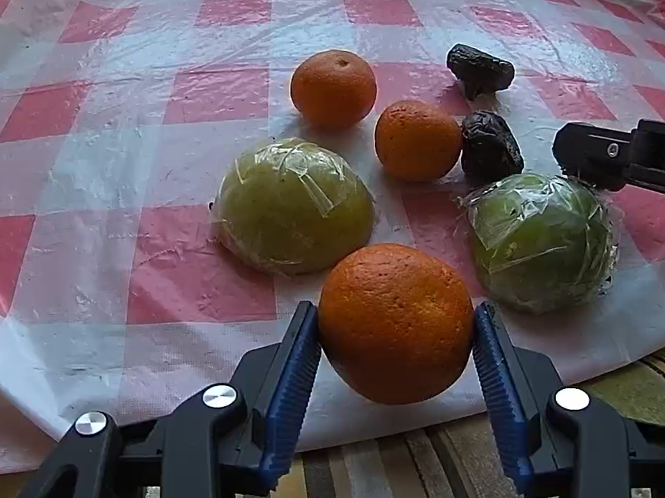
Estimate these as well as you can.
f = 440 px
**Question:** the large orange vs the wrapped green fruit, which is further away
Reply in plain English.
**Answer:** The wrapped green fruit, by depth.

**Question:** Does the large orange measure less than 20 mm from side to side?
**Answer:** No

**Question:** Estimate the camera's range to the red-and-white checked tablecloth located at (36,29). (in millimetres) Reply in plain English.
**Answer:** It's about 231 mm away.

